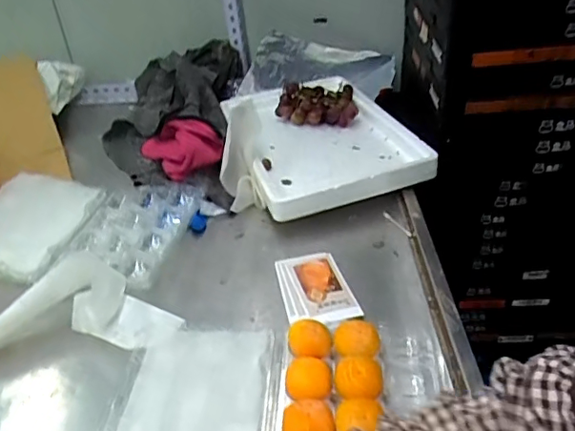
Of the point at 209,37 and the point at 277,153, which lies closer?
the point at 277,153

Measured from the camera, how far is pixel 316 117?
0.973 metres

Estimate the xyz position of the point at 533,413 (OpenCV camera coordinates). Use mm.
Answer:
(147, 118, 320)

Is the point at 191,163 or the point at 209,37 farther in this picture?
the point at 209,37

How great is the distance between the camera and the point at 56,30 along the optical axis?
3.735 feet

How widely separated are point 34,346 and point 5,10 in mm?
782

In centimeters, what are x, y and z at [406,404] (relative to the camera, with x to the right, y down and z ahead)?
(12.9, 20.5, 57.9)

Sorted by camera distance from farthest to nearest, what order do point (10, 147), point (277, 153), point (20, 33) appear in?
point (20, 33) → point (10, 147) → point (277, 153)

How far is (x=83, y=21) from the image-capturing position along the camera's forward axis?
1.128 m

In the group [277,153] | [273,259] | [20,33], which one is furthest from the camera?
[20,33]

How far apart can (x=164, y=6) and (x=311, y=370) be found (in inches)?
32.93

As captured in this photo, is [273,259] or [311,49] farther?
[311,49]

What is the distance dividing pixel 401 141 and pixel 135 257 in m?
0.458

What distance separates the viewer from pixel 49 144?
3.346 feet

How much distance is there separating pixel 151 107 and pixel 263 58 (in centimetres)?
25.2

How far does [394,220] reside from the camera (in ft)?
2.643

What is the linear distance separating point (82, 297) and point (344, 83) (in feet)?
2.009

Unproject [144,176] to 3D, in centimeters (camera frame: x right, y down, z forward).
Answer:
(-23.8, -6.4, 89.0)

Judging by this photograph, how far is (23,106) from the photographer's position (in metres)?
1.027

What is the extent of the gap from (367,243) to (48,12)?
32.84 inches

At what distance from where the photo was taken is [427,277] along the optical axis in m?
0.706

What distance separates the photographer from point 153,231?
775mm

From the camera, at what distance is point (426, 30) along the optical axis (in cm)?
88.3
